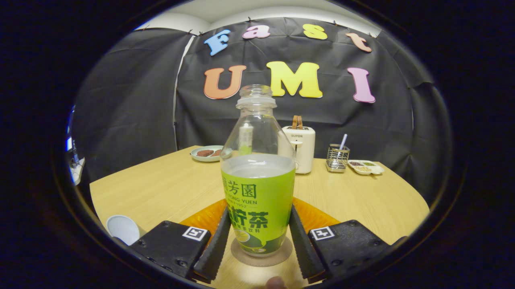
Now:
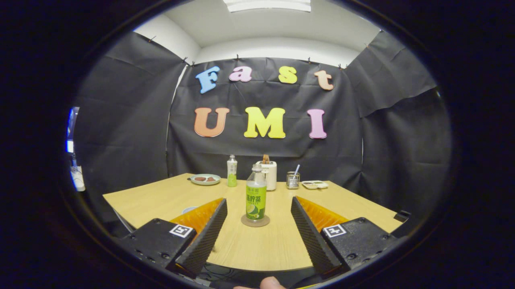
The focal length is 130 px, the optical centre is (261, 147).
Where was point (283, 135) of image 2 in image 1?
[319, 95]
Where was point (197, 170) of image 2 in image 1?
[209, 141]
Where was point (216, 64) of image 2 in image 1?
[225, 28]
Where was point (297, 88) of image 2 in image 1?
[330, 45]
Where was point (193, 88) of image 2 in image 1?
[202, 53]
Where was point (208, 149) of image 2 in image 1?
[222, 114]
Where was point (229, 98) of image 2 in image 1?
[245, 55]
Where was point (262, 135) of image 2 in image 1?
[291, 93]
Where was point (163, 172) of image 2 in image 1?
[170, 146]
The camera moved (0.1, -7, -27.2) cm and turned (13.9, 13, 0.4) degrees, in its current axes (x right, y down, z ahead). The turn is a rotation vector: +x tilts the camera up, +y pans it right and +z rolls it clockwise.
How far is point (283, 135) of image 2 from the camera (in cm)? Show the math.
Same point in image 1: (319, 95)
Lens distortion: too large to triangulate
Estimated depth ~ 102.9 cm
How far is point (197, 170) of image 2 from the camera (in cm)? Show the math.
Same point in image 1: (209, 141)
Lens distortion: too large to triangulate
Estimated depth ~ 101.7 cm
